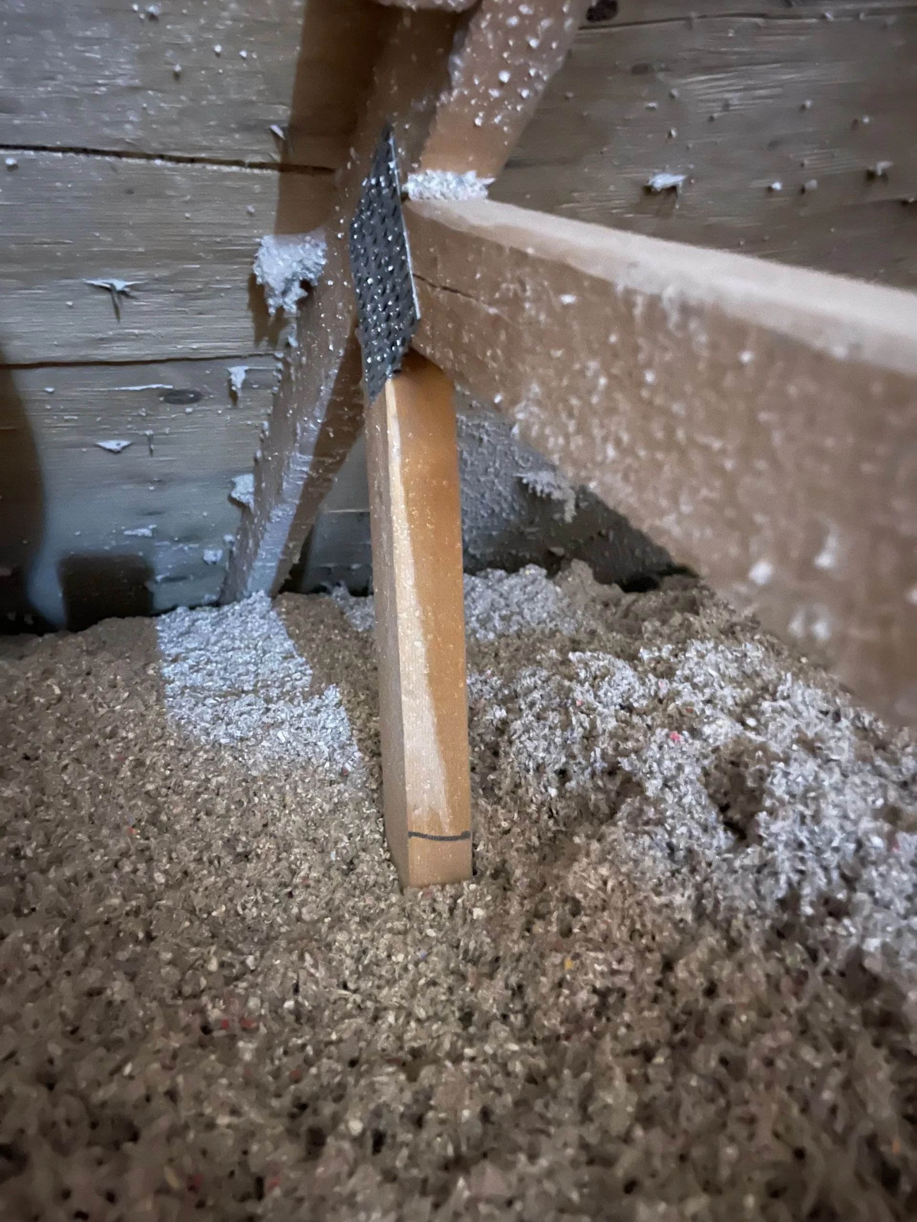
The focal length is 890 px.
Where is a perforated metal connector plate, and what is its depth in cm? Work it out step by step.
Pixel: (382, 270)
Edge pixels: (379, 393), (387, 123)
Span in pixels = sqrt((387 - 379)**2 + (393 - 123)**2) = 270 px
True span ~ 16.6 cm
Depth = focal length * true span / span in pixels = 890 * 16.6 / 270 = 54.7 cm
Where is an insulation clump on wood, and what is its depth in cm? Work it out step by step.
Pixel: (289, 268)
Edge pixels: (271, 312), (304, 234)
Span in pixels = sqrt((304 - 271)**2 + (312 - 234)**2) = 85 px
True span ~ 6.4 cm
Depth = focal length * true span / span in pixels = 890 * 6.4 / 85 = 67.0 cm
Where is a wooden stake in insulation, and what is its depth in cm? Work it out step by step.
Pixel: (421, 623)
Edge pixels: (410, 352), (428, 884)
Span in pixels = sqrt((428 - 410)**2 + (884 - 352)**2) = 532 px
True span ~ 36.8 cm
Depth = focal length * true span / span in pixels = 890 * 36.8 / 532 = 61.6 cm
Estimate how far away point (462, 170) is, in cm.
52.0
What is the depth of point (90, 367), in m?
0.747
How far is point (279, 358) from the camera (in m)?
0.770
